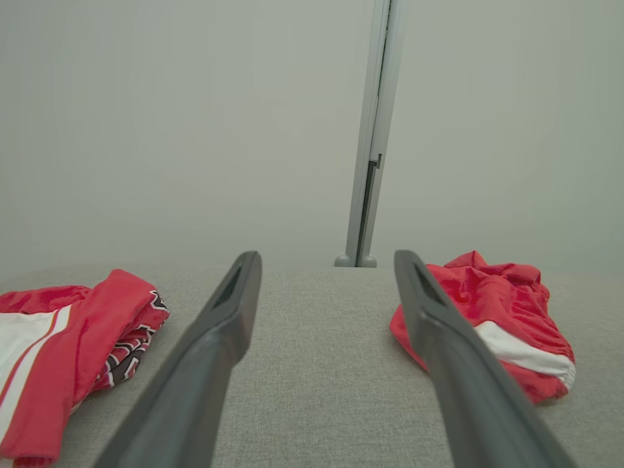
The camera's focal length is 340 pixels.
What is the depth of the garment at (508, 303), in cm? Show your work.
Physical span: about 16.1 cm
Edge pixels: (468, 253), (572, 383)
Span in pixels = sqrt((572 - 468)^2 + (383 - 253)^2) = 166 px
Distance from the camera = focal length * physical span / span in pixels = 340 * 16.1 / 166 = 33.0 cm
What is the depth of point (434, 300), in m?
0.087
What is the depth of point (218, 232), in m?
0.807
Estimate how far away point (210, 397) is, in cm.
6.7
